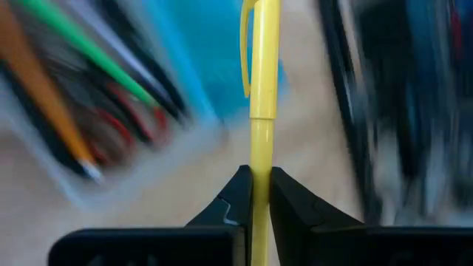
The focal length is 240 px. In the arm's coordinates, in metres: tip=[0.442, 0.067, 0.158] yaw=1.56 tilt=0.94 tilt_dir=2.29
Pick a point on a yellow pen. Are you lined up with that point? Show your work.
Yellow pen: at (264, 89)
Where the gripper would land if lowered vertically: (131, 182)
Offset right in the image ≈ -0.007 m, ignoring height (the point only appears right of the landing spot because of the viewpoint)
Offset up in the image ≈ 0.038 m
Image right, in the arm's axes = (cos(yaw), sin(yaw)) = (cos(1.56), sin(1.56)) = (0.011, 1.000)
Image up, in the arm's axes = (-sin(yaw), cos(yaw)) = (-1.000, 0.011)
Move = offset right × image right + offset up × image up = -0.007 × (0.011, 1.000) + 0.038 × (-1.000, 0.011) = (-0.038, -0.007) m
Goal = tip + move = (0.442, 0.067) + (-0.038, -0.007) = (0.404, 0.060) m
Length of the move = √((-0.038)² + (-0.007)²) = 0.039 m
Lined up (within 0.02 m)? 0.039 ≥ 0.02, so no
